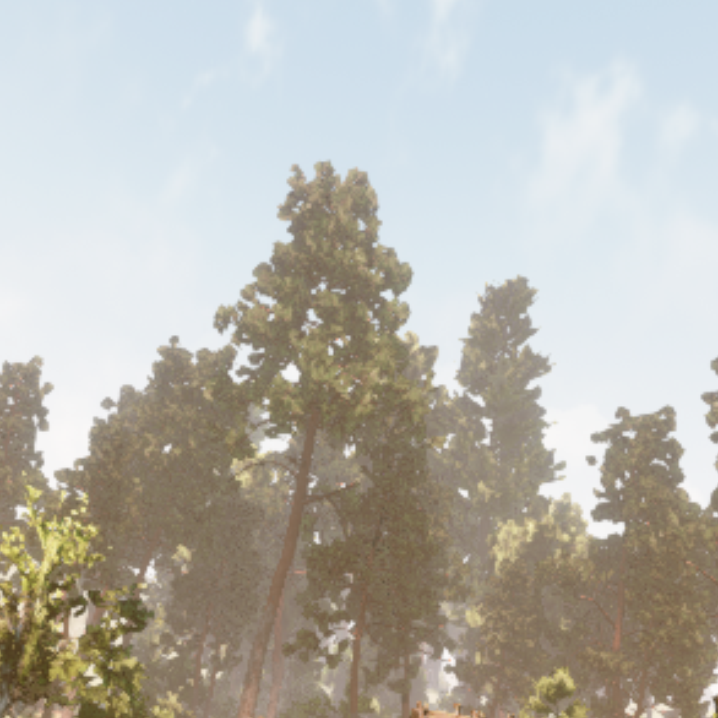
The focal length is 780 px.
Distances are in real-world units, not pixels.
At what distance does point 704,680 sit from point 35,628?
2008 inches

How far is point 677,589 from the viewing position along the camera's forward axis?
64.2 metres

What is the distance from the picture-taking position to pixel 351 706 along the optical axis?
5558 centimetres

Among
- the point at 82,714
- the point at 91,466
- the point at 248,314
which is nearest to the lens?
the point at 82,714

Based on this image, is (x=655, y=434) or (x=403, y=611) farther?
(x=655, y=434)

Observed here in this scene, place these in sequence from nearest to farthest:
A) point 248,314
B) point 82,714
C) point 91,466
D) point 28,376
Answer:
1. point 82,714
2. point 91,466
3. point 248,314
4. point 28,376

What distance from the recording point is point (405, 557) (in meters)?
59.7

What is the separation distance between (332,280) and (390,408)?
1399 cm

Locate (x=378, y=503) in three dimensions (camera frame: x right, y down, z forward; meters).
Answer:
(1.34, 12.15, 64.07)

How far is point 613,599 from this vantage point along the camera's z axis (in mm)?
67972

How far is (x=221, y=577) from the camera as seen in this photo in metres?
69.6

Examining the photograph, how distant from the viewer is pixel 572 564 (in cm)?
6773

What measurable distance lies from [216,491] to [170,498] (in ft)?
16.5

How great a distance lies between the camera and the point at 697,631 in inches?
2440

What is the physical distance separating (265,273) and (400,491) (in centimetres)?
2259

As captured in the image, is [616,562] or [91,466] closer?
[91,466]

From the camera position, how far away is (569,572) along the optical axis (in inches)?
2643

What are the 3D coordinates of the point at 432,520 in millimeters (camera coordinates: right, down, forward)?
(6148, 14677, 69736)

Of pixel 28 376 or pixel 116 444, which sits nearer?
pixel 116 444

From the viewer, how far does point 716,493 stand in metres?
70.2

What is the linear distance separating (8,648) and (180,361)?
47.1 meters

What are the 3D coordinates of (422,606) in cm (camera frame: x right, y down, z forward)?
(489, 1997, 6170)

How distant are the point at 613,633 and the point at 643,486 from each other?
14.4 meters
